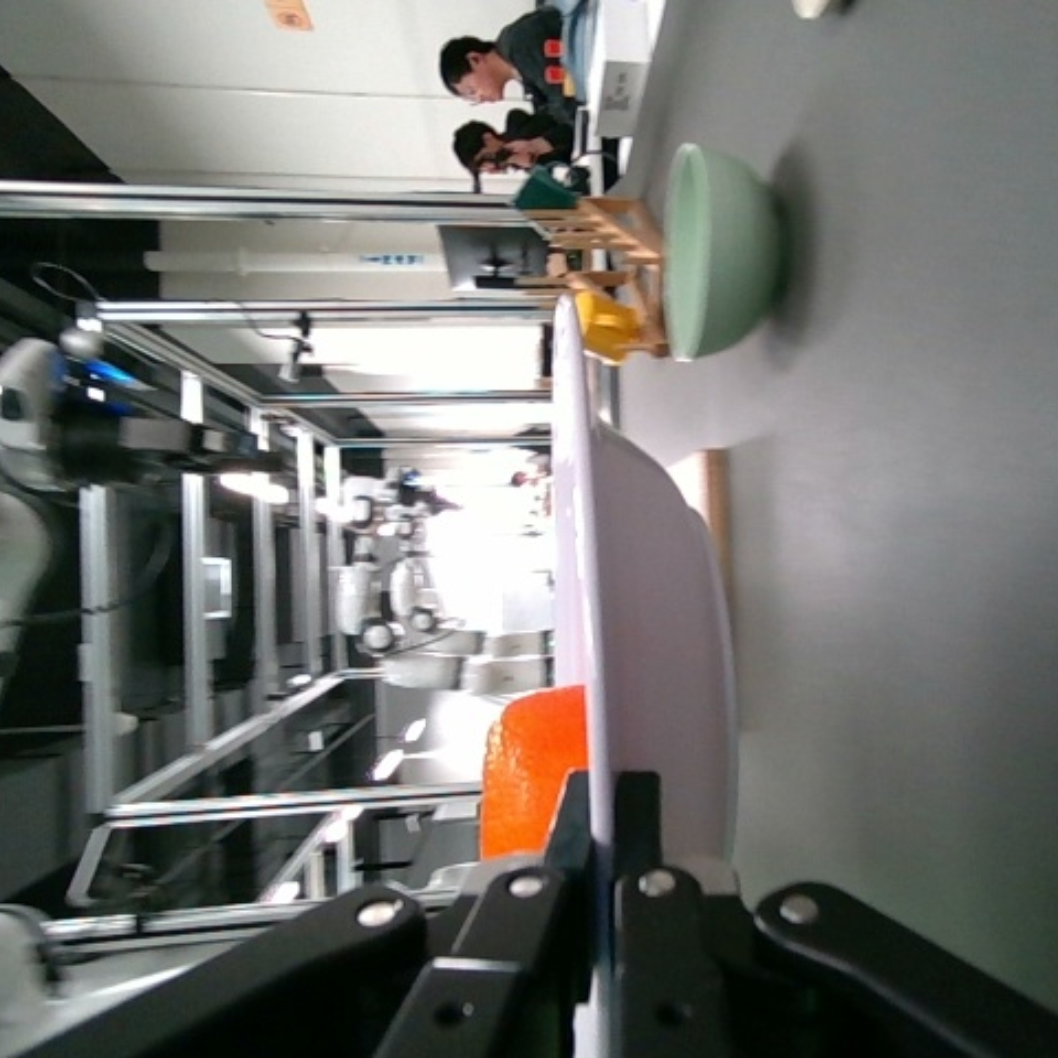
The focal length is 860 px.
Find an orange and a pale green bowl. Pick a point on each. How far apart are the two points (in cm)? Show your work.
Orange: at (536, 743), depth ~ 20.9 cm
Pale green bowl: at (721, 210), depth ~ 48.6 cm
Difference in the image plane ~ 24.5 cm
Depth difference = 48.6 - 20.9 = 27.7 cm
Straight-line distance = sqrt(difference in the image plane**2 + depth difference**2) = sqrt(24.5**2 + 27.7**2) = 37.0 cm
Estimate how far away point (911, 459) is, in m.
0.353
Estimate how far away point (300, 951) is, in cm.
10.3
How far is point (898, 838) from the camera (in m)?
0.373
